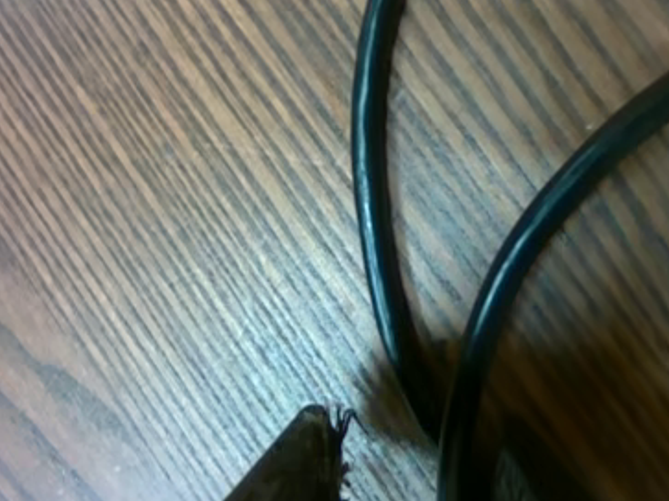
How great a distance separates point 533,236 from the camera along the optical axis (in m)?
0.087

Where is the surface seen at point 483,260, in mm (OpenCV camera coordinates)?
(24, 2, 93)

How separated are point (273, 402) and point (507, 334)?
47 mm

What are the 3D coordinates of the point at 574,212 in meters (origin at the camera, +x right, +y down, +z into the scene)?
(0.036, -0.006, 0.085)

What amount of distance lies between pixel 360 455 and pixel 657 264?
0.202ft

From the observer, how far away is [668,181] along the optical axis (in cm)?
7.8

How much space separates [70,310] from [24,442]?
0.123 feet

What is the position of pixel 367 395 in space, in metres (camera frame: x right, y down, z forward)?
(0.006, 0.025, 0.107)

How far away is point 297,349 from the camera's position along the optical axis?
0.112 m

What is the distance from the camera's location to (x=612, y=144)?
8.0 cm

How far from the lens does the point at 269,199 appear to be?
109mm

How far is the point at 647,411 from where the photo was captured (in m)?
0.085

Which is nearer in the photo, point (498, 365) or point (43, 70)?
point (498, 365)

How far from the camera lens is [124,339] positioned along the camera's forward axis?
131 mm

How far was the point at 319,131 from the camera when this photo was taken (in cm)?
10.2

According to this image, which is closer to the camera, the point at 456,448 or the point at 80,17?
the point at 456,448

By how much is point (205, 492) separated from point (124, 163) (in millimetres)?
68

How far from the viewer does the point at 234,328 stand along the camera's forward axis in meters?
0.118

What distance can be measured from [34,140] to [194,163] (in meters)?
0.040
